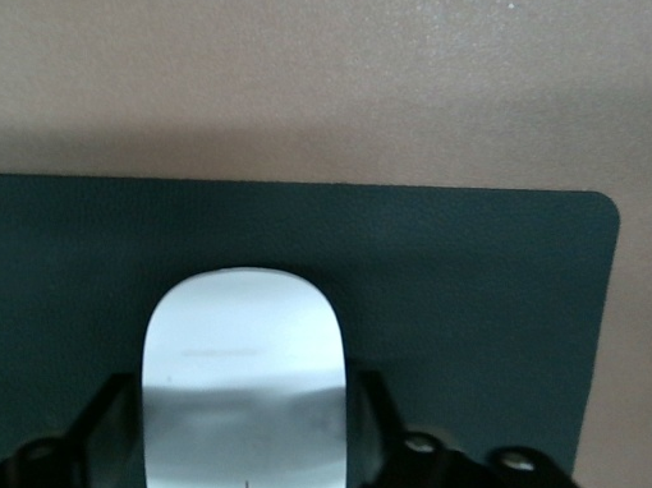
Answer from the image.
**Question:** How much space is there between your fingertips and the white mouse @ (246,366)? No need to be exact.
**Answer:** about 3 centimetres

